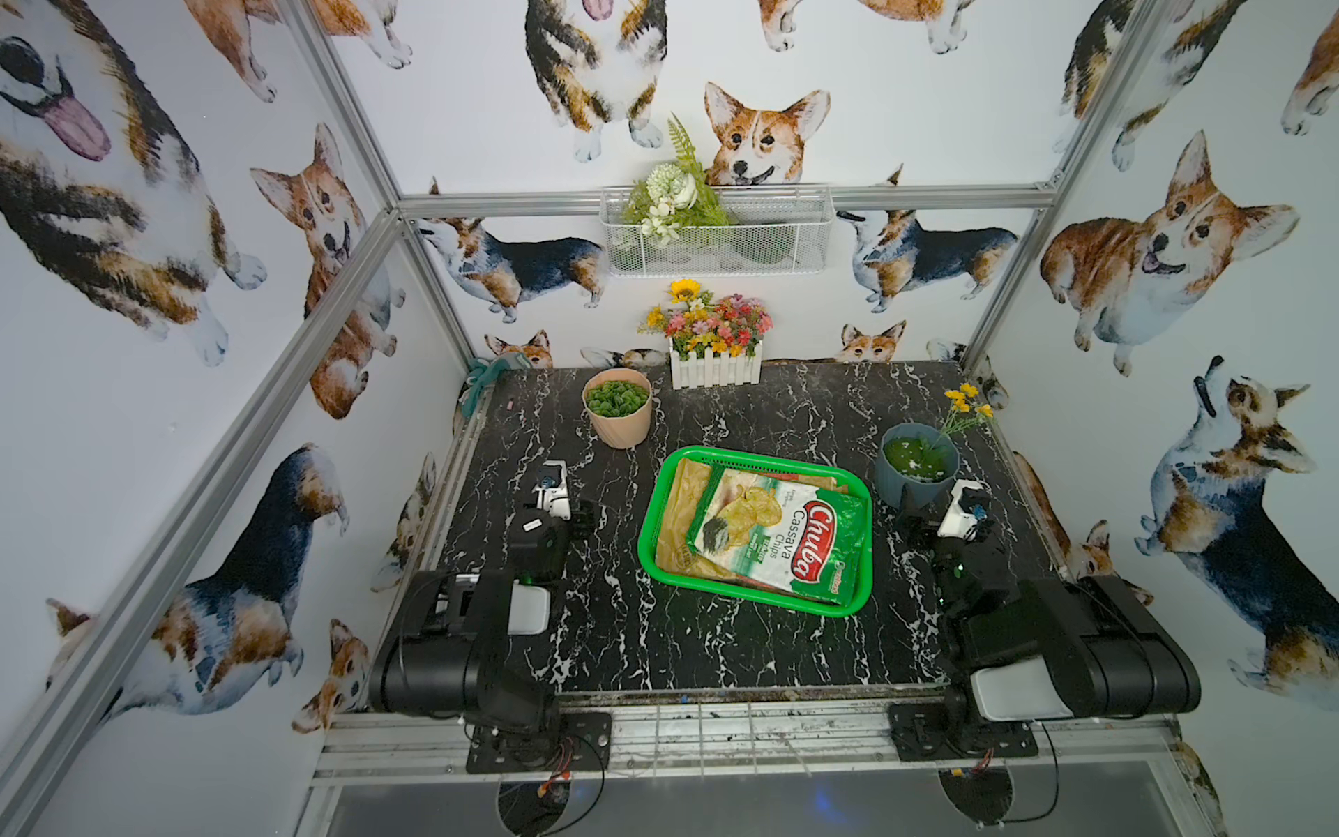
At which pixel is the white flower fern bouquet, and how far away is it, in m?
(673, 198), 0.798 m
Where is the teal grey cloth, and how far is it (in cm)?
(493, 391), 121.2 cm
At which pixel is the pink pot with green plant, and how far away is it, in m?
(618, 402), 1.019 m
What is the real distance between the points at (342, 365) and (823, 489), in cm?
80.1
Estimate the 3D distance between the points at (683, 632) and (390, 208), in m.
0.894
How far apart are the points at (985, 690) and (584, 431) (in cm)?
83.1
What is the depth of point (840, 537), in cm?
84.9
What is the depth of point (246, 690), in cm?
62.9
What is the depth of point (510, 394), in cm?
120.0
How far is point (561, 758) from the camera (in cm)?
73.2
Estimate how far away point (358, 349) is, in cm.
84.3
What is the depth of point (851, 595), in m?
0.790
